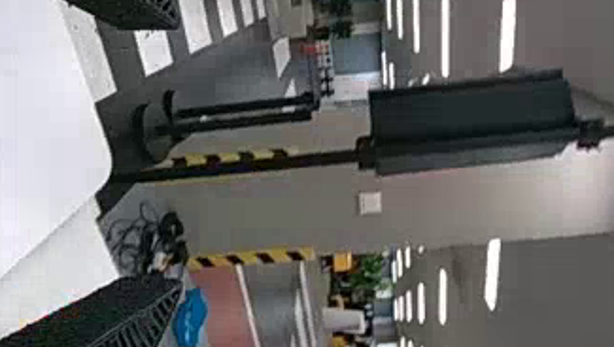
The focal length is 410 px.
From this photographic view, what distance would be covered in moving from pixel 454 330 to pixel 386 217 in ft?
18.865

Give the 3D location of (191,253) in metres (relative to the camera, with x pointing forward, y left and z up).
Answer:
(2.541, 0.685, -0.479)

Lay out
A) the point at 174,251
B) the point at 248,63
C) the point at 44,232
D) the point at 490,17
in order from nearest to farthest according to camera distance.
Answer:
the point at 44,232 → the point at 174,251 → the point at 490,17 → the point at 248,63

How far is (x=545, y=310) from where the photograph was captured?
369.8 centimetres

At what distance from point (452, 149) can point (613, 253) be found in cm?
200.0

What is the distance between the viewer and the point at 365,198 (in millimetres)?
2341

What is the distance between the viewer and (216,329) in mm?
3077

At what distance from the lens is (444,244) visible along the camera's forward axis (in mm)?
2417

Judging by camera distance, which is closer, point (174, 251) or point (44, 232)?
point (44, 232)

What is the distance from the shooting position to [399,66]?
34.628 feet

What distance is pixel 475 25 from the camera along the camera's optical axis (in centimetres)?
458.3

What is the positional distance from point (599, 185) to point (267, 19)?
503.3 cm

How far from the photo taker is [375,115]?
4.816 feet

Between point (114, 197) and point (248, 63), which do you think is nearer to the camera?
point (114, 197)

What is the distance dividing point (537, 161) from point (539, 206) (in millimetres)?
281

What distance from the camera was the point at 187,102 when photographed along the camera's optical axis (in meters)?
2.846

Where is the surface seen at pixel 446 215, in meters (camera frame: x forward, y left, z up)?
(2.354, -0.816, -0.247)

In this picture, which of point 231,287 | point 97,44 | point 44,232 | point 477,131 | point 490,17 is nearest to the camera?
point 44,232

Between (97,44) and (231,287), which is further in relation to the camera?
(231,287)

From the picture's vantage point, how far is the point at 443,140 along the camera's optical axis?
1.421 metres

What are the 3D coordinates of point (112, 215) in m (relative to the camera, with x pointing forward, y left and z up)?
(1.900, 0.863, -0.187)

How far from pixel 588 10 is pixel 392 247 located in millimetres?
1981

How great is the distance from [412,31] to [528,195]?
682.3cm
